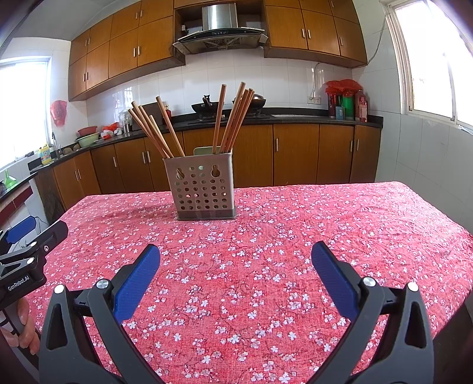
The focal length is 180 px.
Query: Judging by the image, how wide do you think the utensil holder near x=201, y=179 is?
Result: 12.6 centimeters
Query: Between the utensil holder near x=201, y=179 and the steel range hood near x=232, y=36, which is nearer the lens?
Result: The utensil holder
